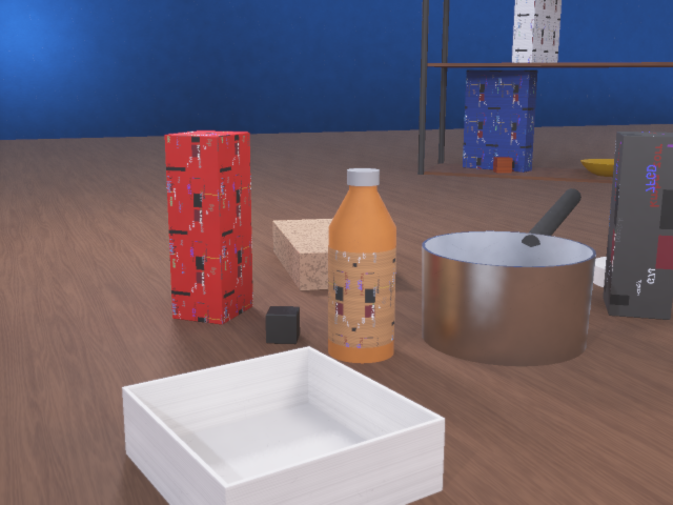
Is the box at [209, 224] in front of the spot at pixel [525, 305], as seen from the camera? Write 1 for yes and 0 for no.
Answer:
0
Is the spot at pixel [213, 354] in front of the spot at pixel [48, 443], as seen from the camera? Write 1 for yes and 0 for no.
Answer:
0
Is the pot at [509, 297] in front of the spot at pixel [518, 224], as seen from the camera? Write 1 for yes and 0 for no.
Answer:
1
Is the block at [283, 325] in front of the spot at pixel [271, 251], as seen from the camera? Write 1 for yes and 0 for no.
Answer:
1
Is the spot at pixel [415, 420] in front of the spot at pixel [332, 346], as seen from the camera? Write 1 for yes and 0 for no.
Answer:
1
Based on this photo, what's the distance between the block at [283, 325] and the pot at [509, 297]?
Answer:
around 22.2 centimetres
